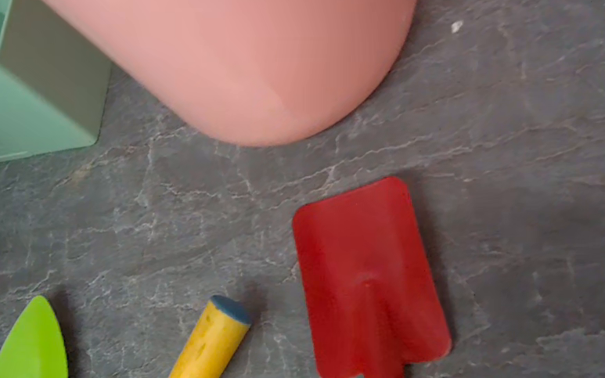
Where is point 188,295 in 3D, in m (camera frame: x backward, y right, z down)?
(-0.316, -0.071, 0.062)

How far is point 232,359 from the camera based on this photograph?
11.34 inches

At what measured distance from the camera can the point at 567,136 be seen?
0.899ft

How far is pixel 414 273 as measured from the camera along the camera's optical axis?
0.262 m

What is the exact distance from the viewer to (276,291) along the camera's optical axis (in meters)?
0.296

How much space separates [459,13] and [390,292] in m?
0.161

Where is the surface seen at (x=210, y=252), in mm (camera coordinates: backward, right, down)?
(-322, -58, 38)

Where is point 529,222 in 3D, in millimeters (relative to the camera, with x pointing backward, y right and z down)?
(-263, 111, 17)

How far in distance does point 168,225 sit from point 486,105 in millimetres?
203

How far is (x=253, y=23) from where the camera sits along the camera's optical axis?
0.223m

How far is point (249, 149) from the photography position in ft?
1.127

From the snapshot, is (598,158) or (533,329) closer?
(533,329)

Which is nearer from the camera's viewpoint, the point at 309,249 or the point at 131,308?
the point at 309,249

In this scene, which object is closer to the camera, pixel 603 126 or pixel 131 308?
pixel 603 126

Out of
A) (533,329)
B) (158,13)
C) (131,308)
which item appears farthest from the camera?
(131,308)

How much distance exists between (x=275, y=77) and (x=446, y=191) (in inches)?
4.16

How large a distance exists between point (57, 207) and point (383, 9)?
0.266 metres

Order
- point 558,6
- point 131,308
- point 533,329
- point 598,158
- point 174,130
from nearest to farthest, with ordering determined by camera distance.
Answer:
point 533,329, point 598,158, point 558,6, point 131,308, point 174,130

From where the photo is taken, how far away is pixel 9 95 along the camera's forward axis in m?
0.347

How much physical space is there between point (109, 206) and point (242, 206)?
10.6cm

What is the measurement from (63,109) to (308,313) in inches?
8.77

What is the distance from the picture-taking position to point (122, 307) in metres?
0.330

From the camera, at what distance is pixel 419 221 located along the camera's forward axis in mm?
283
